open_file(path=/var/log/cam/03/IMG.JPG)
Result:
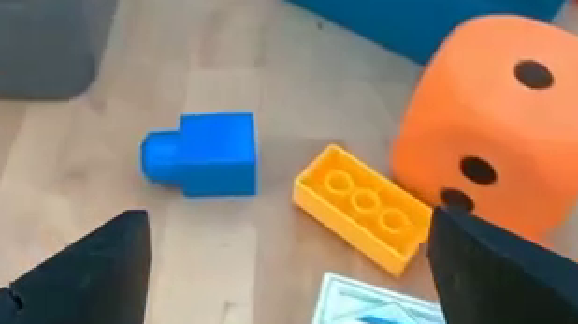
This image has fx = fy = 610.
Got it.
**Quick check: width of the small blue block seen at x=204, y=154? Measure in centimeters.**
about 5.9 cm

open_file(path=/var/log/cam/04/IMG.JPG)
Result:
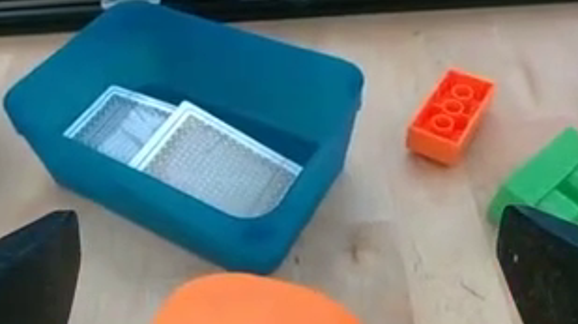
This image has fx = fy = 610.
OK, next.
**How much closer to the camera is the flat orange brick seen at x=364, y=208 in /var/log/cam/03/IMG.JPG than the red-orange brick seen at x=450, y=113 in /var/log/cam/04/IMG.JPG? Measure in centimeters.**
7.7 cm

